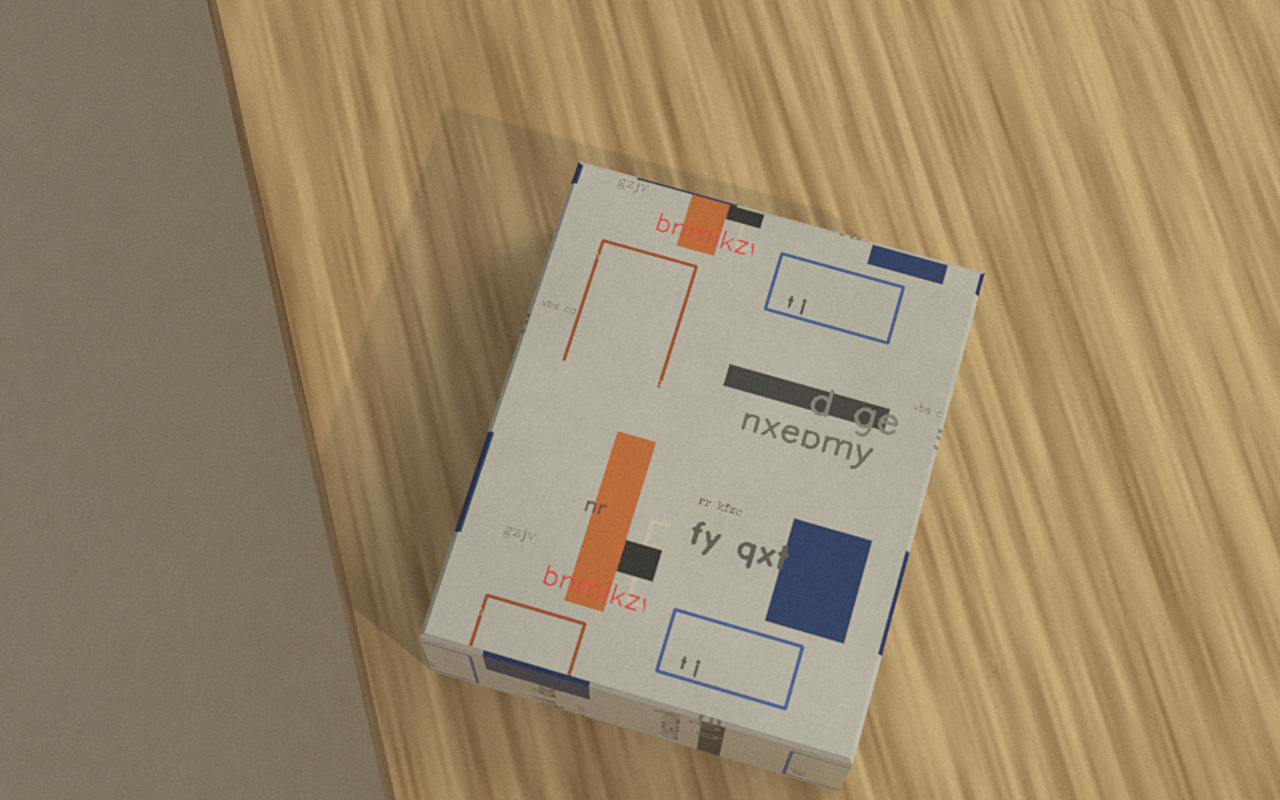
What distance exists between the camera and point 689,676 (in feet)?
1.272

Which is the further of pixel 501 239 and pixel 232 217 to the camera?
pixel 232 217

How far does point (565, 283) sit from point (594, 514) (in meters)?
0.043

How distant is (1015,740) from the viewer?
0.414 m

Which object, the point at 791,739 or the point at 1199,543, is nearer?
the point at 791,739

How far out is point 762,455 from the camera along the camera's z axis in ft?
1.313

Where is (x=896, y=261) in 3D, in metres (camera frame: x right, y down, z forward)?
(0.046, -0.025, 0.412)

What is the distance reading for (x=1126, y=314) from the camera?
44.0cm

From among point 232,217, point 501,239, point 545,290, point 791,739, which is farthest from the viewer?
point 232,217

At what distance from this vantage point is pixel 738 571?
39.4 cm

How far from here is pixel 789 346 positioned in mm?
407

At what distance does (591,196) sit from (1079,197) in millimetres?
99

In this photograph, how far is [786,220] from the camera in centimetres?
41.4

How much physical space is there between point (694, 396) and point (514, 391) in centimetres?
3.1

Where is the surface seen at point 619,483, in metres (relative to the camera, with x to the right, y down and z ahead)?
(-0.004, 0.014, 0.399)

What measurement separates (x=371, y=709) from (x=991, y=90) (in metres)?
0.170

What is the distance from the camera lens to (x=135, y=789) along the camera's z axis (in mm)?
1092
